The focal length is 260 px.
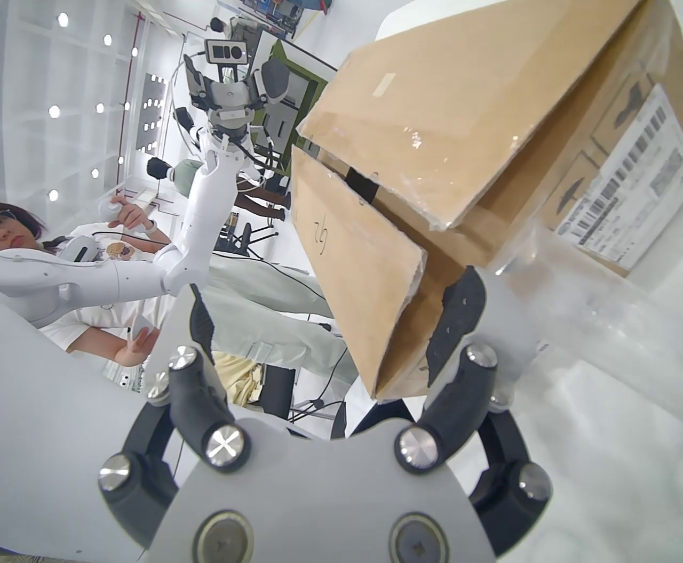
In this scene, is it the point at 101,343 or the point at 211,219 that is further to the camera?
the point at 101,343

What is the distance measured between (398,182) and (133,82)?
728.2cm

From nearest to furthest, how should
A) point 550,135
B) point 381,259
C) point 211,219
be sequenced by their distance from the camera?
point 550,135, point 381,259, point 211,219

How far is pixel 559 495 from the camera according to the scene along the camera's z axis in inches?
7.28

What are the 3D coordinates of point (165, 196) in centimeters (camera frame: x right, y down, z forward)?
(-342.8, -153.2, 508.9)

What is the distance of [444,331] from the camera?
0.089m

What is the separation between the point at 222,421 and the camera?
0.204 ft

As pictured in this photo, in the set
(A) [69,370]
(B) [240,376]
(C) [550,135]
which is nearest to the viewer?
(C) [550,135]

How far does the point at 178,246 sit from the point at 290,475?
22.87 inches

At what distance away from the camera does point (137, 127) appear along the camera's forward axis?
5.014 metres

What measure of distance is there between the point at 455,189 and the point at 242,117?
425 millimetres

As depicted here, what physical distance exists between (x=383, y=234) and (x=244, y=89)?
0.396m

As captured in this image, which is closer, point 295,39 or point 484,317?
point 484,317

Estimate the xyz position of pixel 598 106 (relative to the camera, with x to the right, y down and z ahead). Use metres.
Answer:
(0.094, -0.058, 0.079)

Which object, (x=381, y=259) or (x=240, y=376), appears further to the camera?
(x=240, y=376)

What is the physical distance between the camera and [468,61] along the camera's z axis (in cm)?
12.6

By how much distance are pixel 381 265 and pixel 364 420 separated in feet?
2.560

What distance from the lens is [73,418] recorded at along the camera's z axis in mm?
273

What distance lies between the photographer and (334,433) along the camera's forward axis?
89.1 centimetres

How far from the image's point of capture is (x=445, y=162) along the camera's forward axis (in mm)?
111

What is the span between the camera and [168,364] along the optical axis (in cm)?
8.1

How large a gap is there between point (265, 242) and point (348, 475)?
11.636ft

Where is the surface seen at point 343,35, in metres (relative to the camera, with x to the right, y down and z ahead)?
(0.111, -2.378, 2.433)
